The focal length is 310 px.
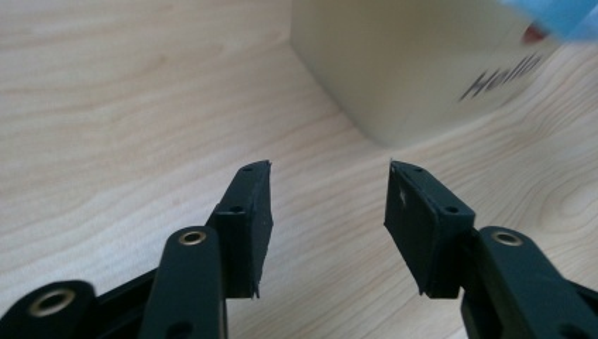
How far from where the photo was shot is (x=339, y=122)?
206mm

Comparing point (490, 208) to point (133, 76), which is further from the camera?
point (133, 76)

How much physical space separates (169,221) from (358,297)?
10.0 centimetres

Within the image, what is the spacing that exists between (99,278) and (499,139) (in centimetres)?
25.6

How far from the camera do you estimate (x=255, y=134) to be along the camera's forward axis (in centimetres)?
19.1

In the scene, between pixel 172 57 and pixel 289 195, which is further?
pixel 172 57

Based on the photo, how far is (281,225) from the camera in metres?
0.160

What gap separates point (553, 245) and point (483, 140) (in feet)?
0.253

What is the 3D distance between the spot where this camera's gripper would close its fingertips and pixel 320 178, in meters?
0.066

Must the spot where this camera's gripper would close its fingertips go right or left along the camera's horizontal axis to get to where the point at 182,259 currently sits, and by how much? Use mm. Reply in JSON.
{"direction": "left", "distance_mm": 34}

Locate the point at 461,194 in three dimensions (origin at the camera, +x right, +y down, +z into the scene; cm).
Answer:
(10.0, 1.5, 18.7)

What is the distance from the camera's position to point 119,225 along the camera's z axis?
0.149m

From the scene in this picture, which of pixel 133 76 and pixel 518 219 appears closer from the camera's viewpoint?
pixel 518 219

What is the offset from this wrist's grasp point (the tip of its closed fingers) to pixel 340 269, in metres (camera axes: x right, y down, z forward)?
(0.011, 0.042, 0.038)

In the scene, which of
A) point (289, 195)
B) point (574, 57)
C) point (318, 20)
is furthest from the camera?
point (574, 57)

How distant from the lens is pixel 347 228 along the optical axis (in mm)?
164

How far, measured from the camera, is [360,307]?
143 millimetres

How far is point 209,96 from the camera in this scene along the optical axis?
203 millimetres

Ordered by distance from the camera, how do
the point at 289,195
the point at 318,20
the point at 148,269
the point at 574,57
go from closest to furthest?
the point at 148,269 < the point at 289,195 < the point at 318,20 < the point at 574,57

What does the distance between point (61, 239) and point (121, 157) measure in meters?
0.050

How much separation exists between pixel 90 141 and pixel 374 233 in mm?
166

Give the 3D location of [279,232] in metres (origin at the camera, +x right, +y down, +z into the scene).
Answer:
(-0.010, 0.032, 0.158)

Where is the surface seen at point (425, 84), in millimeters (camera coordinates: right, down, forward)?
(64, -44, 156)

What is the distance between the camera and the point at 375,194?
17.9cm

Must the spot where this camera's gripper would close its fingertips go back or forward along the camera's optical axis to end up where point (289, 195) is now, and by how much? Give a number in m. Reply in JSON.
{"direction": "forward", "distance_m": 0.057}

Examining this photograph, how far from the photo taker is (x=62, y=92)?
18.9cm

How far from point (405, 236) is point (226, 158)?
4.65 inches
